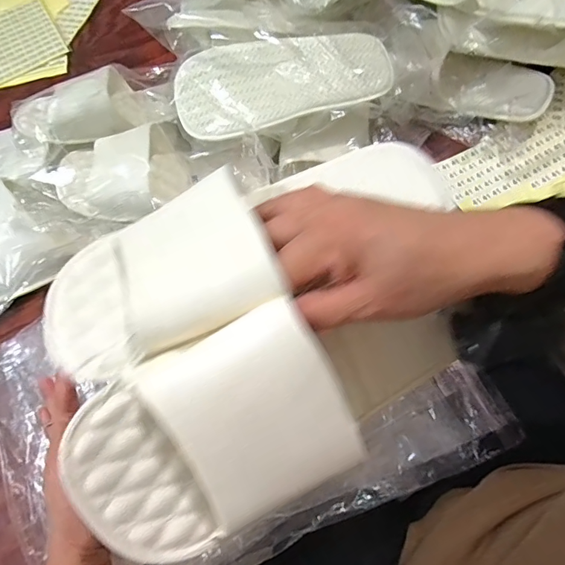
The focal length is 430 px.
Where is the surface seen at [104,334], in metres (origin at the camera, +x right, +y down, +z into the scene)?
(-0.104, 0.031, 0.249)

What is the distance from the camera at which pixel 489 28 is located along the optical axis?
0.467 metres

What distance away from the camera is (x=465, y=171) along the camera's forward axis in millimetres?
492

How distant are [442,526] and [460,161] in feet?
1.251

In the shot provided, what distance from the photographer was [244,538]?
0.357 meters

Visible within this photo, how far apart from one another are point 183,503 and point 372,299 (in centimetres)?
15.4

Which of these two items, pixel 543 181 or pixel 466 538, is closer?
pixel 466 538

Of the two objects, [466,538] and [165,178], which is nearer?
[466,538]

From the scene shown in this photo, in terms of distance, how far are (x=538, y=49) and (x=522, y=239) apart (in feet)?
1.274

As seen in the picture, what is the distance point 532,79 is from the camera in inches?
19.50

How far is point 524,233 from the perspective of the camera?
21.5 centimetres

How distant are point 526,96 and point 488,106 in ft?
0.139

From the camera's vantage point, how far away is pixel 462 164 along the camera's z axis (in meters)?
0.496

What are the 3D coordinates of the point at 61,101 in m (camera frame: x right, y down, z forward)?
(-0.243, -0.199, 0.468)

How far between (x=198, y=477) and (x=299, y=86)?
1.240 ft

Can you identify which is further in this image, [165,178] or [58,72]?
[58,72]

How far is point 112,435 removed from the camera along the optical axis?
22.2 centimetres

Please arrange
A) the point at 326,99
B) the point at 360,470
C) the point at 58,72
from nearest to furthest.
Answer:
the point at 360,470 < the point at 326,99 < the point at 58,72

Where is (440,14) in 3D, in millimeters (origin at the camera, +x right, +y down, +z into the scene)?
(178, -303, 482)

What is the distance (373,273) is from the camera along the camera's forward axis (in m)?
0.209

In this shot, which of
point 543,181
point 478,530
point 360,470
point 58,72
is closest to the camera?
point 478,530

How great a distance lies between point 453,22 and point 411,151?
11.03 inches

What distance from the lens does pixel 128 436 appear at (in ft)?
0.736
